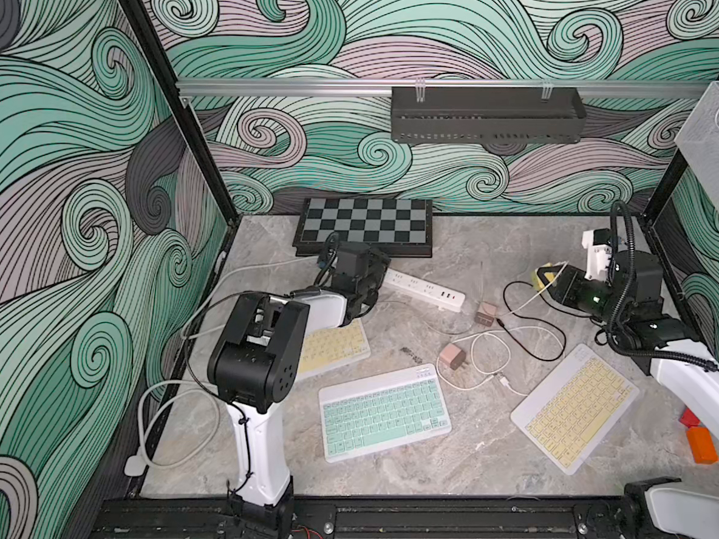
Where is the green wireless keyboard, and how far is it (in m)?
(374, 413), 0.880 m
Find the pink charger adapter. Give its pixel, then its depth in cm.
(452, 355), 94.3 cm
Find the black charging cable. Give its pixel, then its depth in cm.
(514, 281), 108.6 cm
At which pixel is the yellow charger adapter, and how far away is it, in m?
(537, 285), 0.825 m
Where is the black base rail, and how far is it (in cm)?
(353, 524), 76.5 cm
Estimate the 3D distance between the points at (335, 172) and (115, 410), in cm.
71.3
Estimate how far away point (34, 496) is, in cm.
64.2
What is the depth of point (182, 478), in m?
0.80
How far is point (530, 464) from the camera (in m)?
0.82
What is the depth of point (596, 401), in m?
0.89
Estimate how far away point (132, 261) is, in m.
0.86
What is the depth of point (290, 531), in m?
0.69
